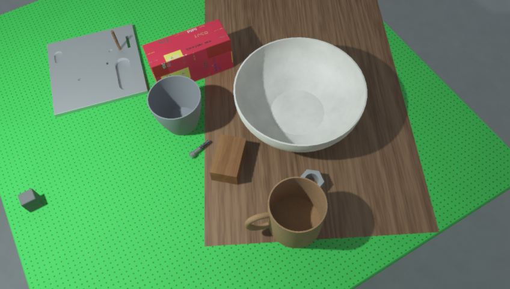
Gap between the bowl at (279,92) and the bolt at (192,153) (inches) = 3.1
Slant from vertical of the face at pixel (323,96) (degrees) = 64
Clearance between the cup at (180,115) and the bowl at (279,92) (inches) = 2.3
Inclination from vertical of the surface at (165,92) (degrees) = 11
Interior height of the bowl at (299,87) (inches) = 3.1
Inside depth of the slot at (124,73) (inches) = 0.3
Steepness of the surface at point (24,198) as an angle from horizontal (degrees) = 1
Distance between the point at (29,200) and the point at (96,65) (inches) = 12.7
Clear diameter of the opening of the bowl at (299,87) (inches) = 9.4
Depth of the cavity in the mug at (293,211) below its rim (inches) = 3.2
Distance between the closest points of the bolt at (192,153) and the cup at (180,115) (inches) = 1.3
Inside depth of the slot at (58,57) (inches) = 0.2
